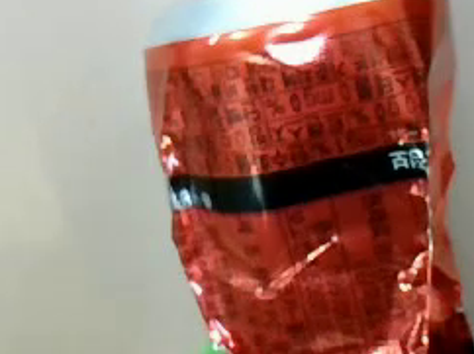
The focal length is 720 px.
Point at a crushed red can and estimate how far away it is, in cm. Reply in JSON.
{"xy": [298, 87], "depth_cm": 9.7}
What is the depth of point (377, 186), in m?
0.10
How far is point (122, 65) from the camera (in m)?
0.14
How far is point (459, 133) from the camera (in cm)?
14.8
